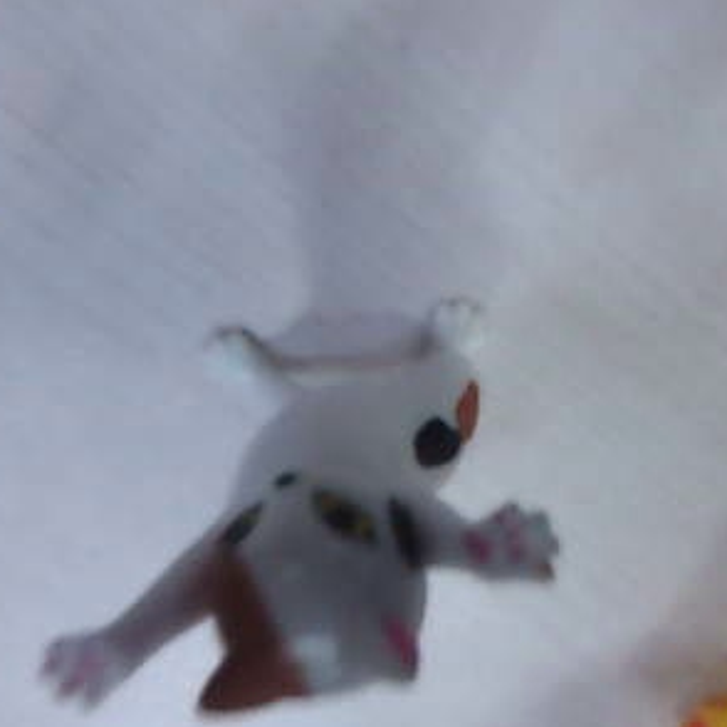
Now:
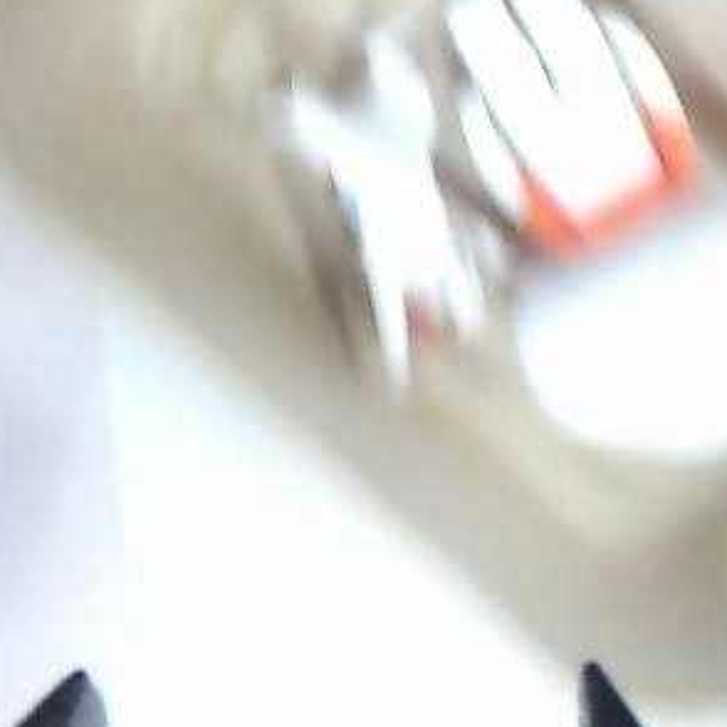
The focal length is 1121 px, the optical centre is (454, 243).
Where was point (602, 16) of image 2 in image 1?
out of view
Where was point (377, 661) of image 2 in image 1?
out of view
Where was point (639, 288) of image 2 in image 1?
out of view
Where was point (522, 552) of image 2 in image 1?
out of view
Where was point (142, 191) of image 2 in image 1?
out of view
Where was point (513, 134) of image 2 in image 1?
out of view
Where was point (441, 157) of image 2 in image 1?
out of view
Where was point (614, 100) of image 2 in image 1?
out of view
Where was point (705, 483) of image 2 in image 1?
out of view
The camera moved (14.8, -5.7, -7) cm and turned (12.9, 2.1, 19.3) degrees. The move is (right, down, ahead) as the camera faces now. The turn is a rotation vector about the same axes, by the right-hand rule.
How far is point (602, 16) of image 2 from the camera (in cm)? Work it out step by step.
Match in image 1: out of view, so can't triangulate
Depth by eye ≈ 19.6 cm
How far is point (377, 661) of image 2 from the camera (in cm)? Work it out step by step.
Match in image 1: out of view, so can't triangulate
Depth by eye ≈ 22.7 cm
